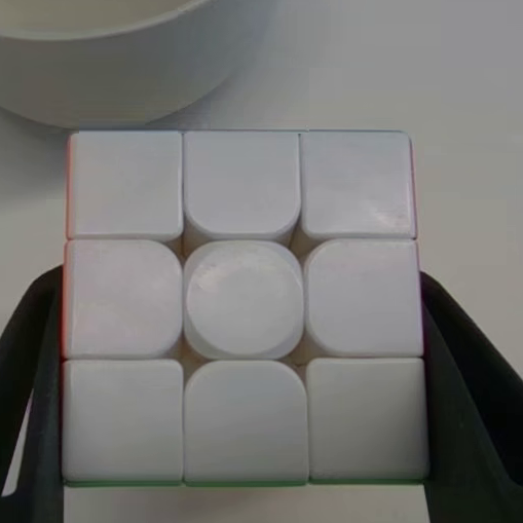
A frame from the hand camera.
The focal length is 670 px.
What's the minimum gripper opening that fits around the cube located at column 367, row 391 in cm? 1.9
